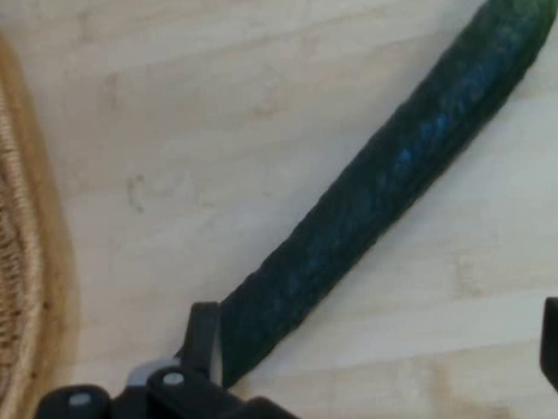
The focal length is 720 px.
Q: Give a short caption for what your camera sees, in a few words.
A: Gripper over a cucumber on pale wood
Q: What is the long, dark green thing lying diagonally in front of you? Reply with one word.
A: Cucumber
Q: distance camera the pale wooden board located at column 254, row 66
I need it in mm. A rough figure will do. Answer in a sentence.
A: Looking through the camera, the pale wooden board located at column 254, row 66 is about 428 millimeters away.
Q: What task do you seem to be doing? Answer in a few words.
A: Picking up a cucumber
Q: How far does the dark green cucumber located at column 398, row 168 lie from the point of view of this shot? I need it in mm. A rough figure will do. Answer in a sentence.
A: Along the camera's viewing axis, the dark green cucumber located at column 398, row 168 is 359 millimeters out.
